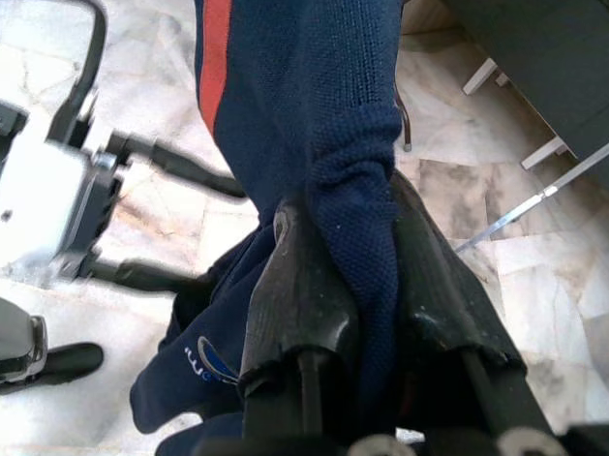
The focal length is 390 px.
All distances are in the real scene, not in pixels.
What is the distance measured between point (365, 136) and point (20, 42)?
1.301 m

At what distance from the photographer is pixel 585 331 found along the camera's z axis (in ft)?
3.843

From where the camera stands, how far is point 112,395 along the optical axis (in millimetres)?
766

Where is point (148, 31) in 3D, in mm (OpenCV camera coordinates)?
(-482, -609, 1194)

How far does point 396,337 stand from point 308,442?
0.076ft

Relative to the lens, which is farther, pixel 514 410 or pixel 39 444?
pixel 39 444

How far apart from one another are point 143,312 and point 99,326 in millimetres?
90

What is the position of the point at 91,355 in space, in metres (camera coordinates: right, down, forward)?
(-0.413, 0.248, 0.756)

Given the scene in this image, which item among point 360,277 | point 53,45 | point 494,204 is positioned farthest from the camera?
point 494,204

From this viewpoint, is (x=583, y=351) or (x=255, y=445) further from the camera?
(x=583, y=351)

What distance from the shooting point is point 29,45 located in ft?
3.341

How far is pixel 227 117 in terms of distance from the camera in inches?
5.79

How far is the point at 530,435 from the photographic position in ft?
0.226

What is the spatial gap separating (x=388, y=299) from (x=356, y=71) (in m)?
0.040

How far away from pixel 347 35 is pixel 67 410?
0.885 m

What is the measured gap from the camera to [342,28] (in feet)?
0.226

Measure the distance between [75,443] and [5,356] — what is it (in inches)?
15.64

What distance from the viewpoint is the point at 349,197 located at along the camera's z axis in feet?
0.199

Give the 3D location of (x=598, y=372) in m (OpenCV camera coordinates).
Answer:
(0.847, 0.415, 1.120)

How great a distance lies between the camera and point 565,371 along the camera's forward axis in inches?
42.96

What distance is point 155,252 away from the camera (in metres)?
0.926

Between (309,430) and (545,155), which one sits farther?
(545,155)

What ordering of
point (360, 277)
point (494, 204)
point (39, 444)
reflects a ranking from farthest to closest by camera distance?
point (494, 204)
point (39, 444)
point (360, 277)
